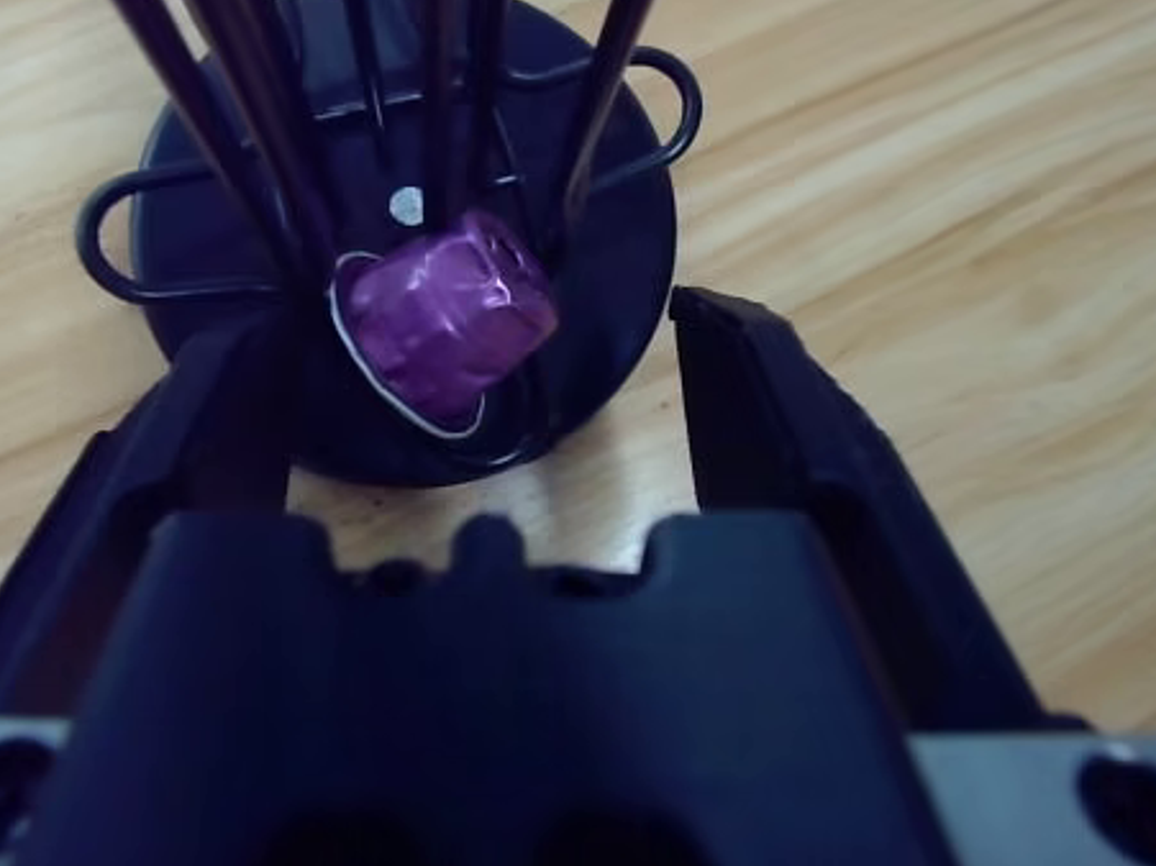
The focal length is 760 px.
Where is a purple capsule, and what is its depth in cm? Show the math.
Location: (442, 316)
Opposite edges: (372, 379), (516, 236)
Size in the image = sqrt((516 - 372)^2 + (379 - 236)^2) = 203 px
Physical size: about 3.3 cm
Distance from the camera = focal length * physical size / size in the image = 760 * 3.3 / 203 = 12.4 cm
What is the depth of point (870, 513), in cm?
7.1
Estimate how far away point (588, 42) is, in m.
0.169
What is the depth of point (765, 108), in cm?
17.3
